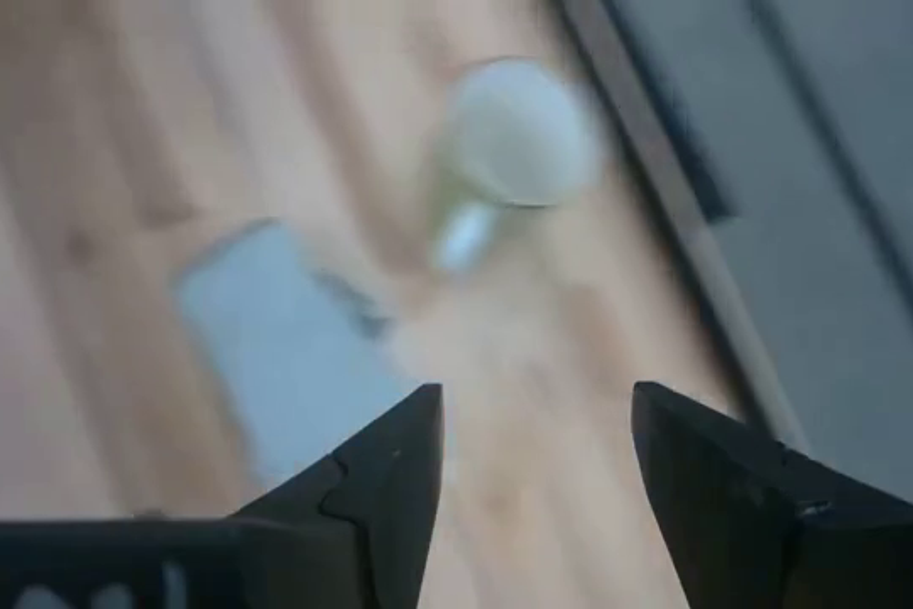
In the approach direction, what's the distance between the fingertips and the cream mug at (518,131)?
About 23.7 cm along the axis.
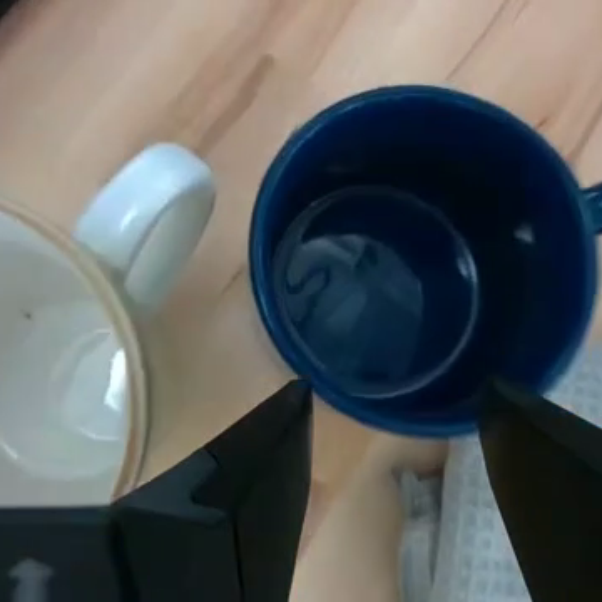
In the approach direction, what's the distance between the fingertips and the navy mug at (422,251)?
About 11.2 cm along the axis.
